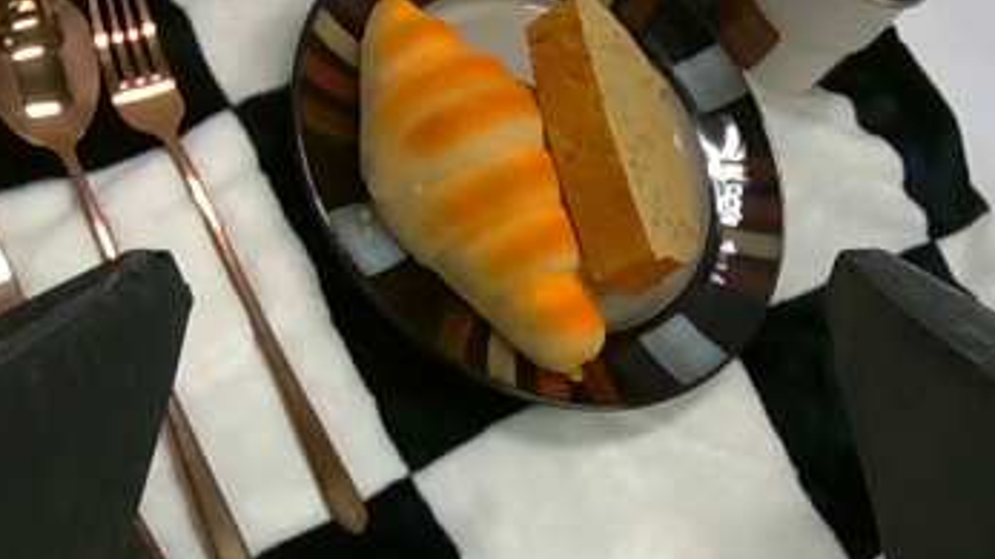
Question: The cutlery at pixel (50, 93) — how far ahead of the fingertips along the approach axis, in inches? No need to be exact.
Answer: 7 inches

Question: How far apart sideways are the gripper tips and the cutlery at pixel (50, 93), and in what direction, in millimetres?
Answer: left: 157 millimetres

